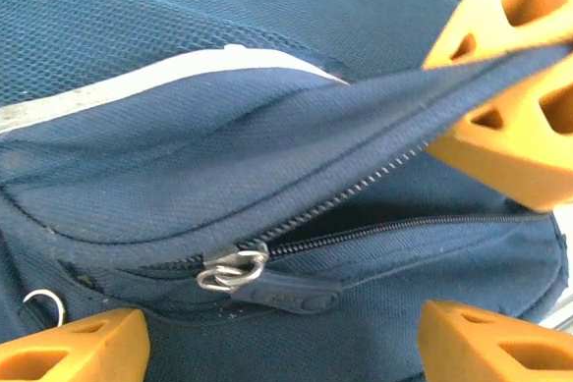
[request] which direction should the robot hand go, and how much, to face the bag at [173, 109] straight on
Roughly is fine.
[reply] 2 centimetres left, 5 centimetres up
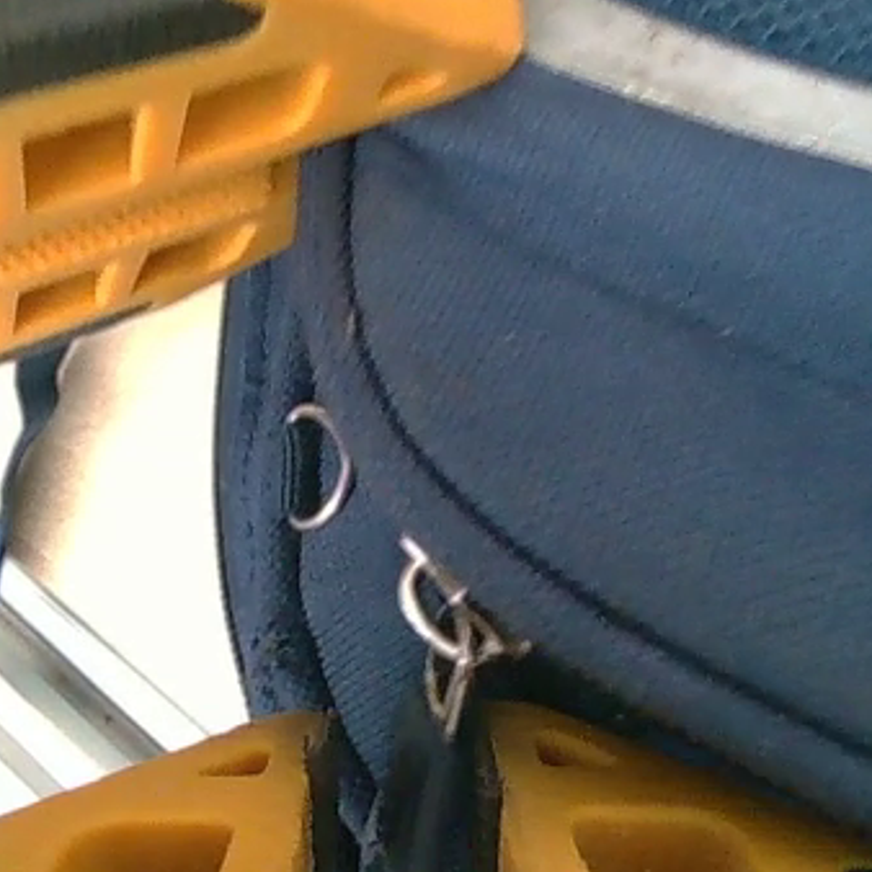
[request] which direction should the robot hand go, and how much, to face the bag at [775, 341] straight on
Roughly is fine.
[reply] 3 centimetres right, 4 centimetres up
